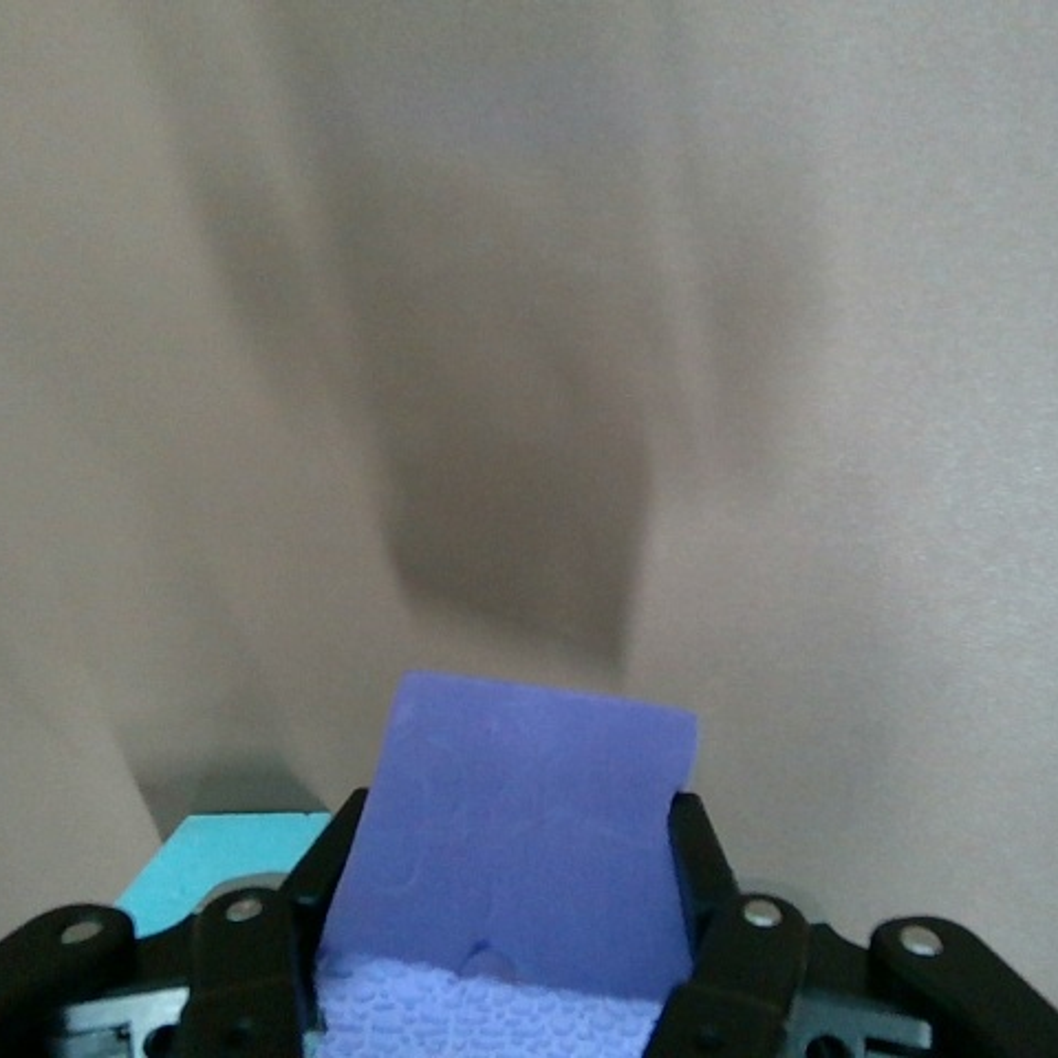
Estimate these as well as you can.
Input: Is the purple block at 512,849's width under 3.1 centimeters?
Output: no
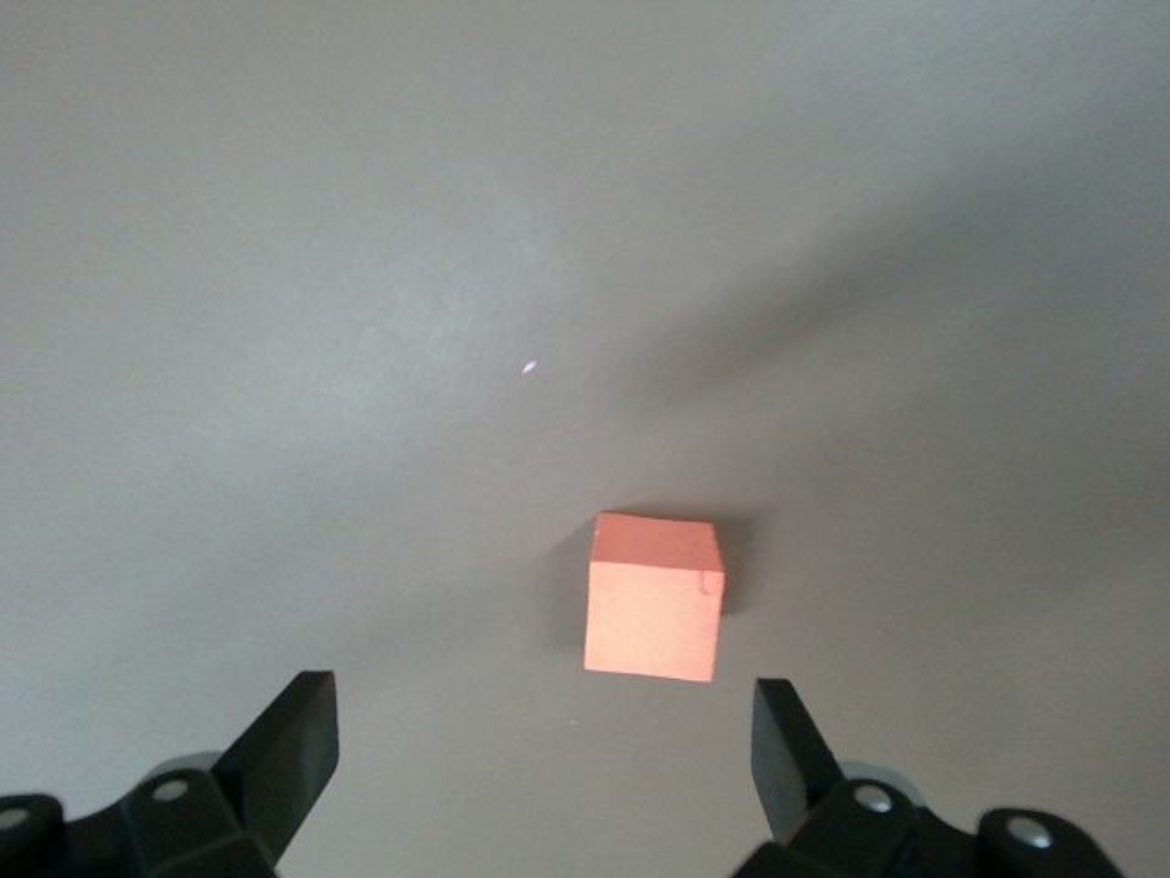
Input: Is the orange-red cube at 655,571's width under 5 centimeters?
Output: no
